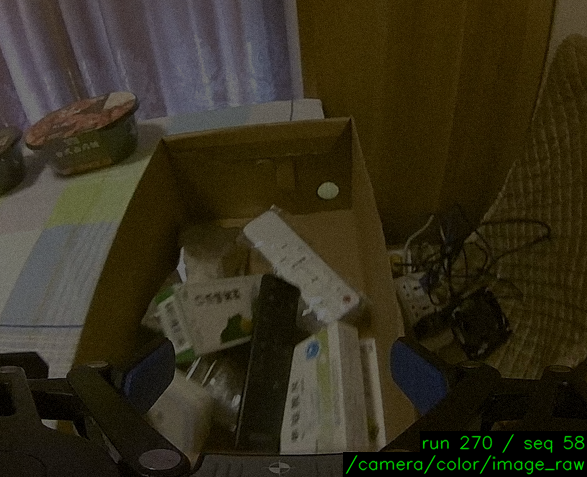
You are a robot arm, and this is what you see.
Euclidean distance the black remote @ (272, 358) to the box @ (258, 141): 22.9cm
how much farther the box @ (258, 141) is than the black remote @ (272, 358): 11.9cm
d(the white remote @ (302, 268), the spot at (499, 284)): 55.6cm
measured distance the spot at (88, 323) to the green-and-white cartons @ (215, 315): 9.8cm
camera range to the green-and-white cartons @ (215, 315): 30.9cm
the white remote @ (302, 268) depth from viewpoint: 37.2cm
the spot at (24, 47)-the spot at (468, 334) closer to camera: the spot at (468, 334)
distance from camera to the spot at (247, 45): 140.6cm
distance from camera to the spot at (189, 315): 29.9cm
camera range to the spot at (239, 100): 157.8cm
